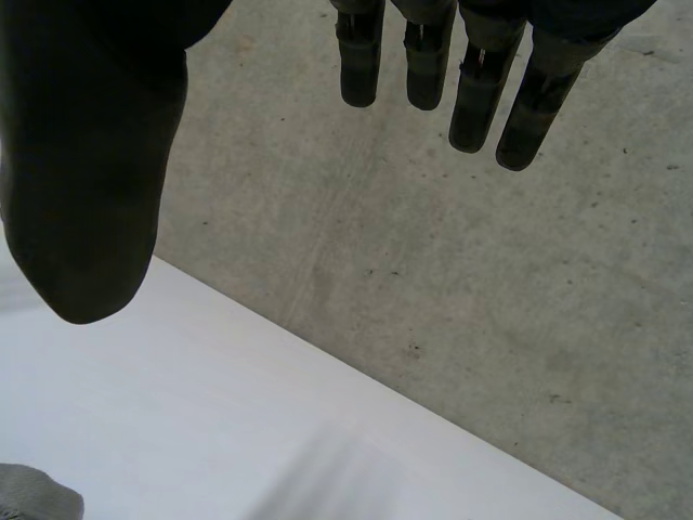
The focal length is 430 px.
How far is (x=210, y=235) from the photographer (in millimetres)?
758

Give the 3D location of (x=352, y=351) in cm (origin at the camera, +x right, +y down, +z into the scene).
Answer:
(1.6, 15.3, 68.8)

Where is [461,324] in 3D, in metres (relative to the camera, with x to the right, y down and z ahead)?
(0.176, 0.101, 0.630)

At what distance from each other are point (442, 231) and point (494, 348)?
0.19m

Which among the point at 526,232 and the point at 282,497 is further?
the point at 526,232

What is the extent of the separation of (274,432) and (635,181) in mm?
544

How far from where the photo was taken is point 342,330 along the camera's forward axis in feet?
2.27

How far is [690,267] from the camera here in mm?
535

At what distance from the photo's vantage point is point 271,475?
1.320 feet

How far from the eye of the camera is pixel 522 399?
0.61 m

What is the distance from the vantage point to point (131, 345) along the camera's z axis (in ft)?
1.64

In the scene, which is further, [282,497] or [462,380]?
[462,380]

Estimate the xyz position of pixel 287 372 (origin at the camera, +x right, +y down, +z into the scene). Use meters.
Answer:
(-0.076, 0.159, 0.587)

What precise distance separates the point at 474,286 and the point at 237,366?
1.146ft

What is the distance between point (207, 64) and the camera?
2.415ft

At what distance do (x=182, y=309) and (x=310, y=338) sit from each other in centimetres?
20.8

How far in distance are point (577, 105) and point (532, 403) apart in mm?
415

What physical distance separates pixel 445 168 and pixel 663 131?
10.72 inches

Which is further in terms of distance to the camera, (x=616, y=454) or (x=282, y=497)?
(x=616, y=454)

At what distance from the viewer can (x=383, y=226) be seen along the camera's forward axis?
2.159 feet

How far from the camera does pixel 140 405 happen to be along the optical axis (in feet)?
1.36
